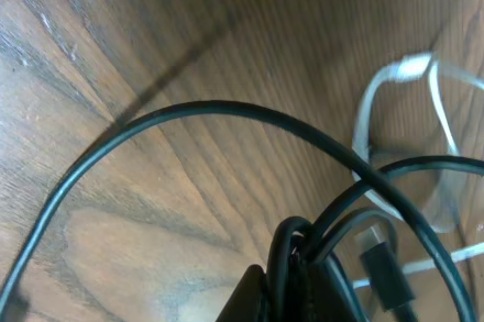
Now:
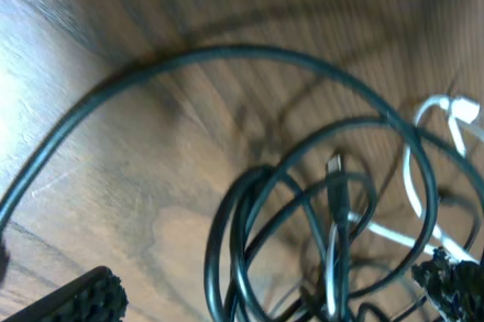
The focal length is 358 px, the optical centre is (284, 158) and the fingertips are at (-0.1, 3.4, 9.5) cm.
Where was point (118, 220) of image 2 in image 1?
[22, 223]
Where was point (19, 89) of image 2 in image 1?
out of view
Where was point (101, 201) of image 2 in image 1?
[1, 203]
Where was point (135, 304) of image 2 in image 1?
[45, 312]
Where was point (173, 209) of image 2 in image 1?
[86, 211]
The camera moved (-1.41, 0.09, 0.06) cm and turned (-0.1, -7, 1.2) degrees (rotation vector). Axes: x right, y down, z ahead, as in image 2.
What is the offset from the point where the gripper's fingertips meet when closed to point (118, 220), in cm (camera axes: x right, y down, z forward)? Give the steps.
Same point in image 1: (22, 223)
Lens distortion: small
With the camera's turn undone = (22, 223) rotated by (0.1, 7, -1.2) degrees = (85, 222)
Disparity in x = 85 - 118 = -33 px
Pixels from centre = 85 - 284 = -199 px
Depth = (focal length × move right - pixels from centre × move ahead) / disparity = (358 × (-1.41) - (-199) × 0.06) / (-33) = (-504.78 - (-11.94)) / (-33) = -492.84 / (-33) = 14.9 cm
Right of the camera = (x - centre x) × depth / focal length = (118 - 284) × 14.9 / 358 = -6.9 cm
Down from the camera = (y - centre y) × depth / focal length = (220 - 158) × 14.9 / 358 = 2.6 cm
Offset = (right, down, depth) - fingertips = (-6.9, 2.6, 14.9) - (-0.1, 3.4, 9.5) = (-6.8, -0.8, 5.4) cm
Would closing now pinch that exact spot? no
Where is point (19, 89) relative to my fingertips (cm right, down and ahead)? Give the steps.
Same point in image 1: out of view, so can't triangulate
Depth by eye ≈ 10.4 cm
Right of the camera = (x - centre x) × depth / focal length = (19 - 284) × 10.4 / 358 = -7.7 cm
Down from the camera = (y - centre y) × depth / focal length = (89 - 158) × 10.4 / 358 = -2.0 cm
Offset = (right, down, depth) - fingertips = (-7.7, -2.0, 10.4) - (-0.1, 3.4, 9.5) = (-7.6, -5.4, 0.9) cm
Would closing now pinch that exact spot? no
